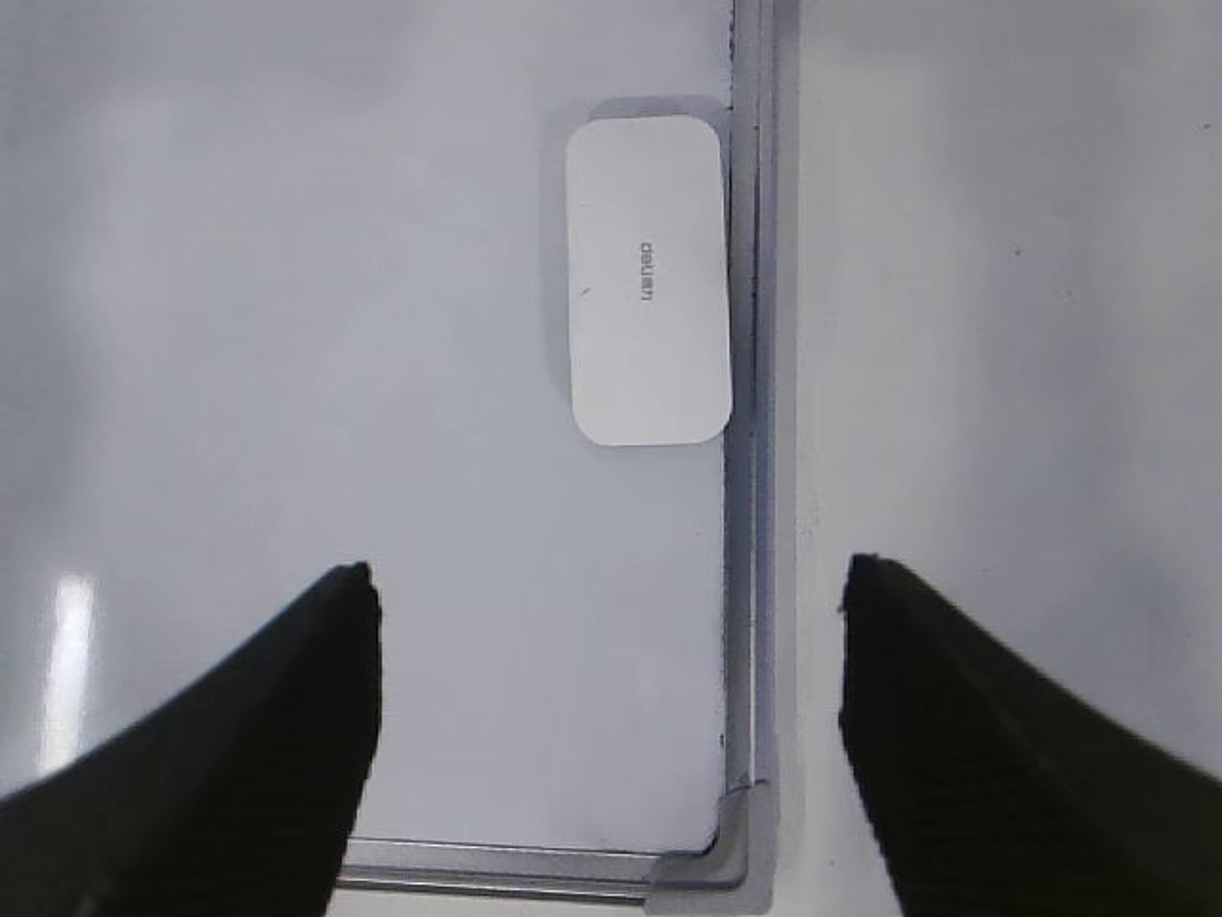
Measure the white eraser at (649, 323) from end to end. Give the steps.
Physical size: about 12.8 cm
Edges: (641, 119), (654, 444)
Size in pixels = sqrt((654 - 641)^2 + (444 - 119)^2) = 325 px
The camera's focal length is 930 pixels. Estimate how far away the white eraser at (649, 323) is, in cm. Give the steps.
Distance = focal length * physical size / size in pixels = 930 * 12.8 / 325 = 36.6 cm
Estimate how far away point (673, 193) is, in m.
0.36
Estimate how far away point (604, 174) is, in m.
0.37
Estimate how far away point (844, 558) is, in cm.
38.2
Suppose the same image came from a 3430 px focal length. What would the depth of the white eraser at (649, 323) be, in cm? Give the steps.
Distance = focal length * physical size / size in pixels = 3430 * 12.8 / 325 = 135.1 cm
